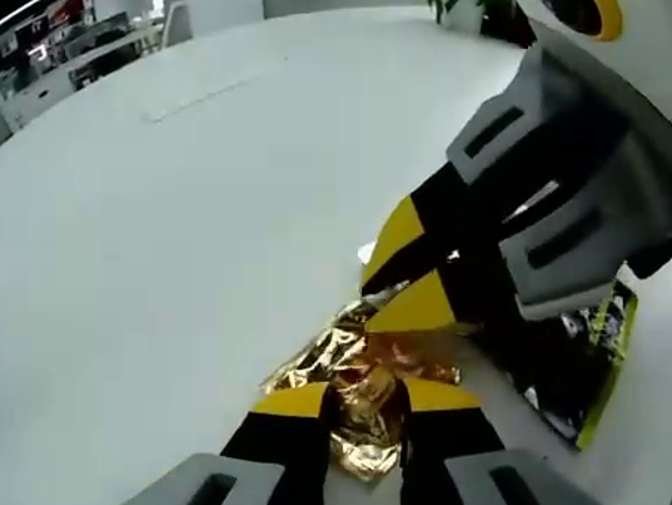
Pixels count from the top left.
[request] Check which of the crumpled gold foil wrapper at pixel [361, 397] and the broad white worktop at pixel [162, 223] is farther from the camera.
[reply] The broad white worktop is farther.
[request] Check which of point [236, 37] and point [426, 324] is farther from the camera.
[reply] Point [236, 37] is farther.
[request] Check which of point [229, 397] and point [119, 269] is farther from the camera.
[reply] Point [119, 269] is farther.
